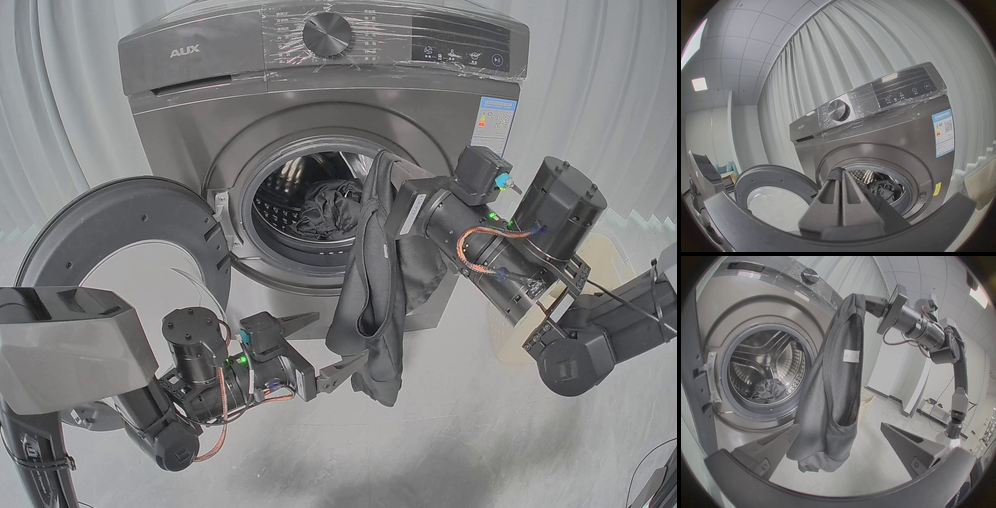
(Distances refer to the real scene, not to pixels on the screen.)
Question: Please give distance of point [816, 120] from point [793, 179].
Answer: I get 25.3 centimeters.

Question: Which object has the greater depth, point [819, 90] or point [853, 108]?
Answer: Point [819, 90] is more distant.

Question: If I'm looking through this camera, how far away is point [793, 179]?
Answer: Approximately 27.6 centimeters.

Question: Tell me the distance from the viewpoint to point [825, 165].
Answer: It's about 31.7 centimeters away.

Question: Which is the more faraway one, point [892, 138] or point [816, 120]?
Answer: Point [816, 120] lies farther out.

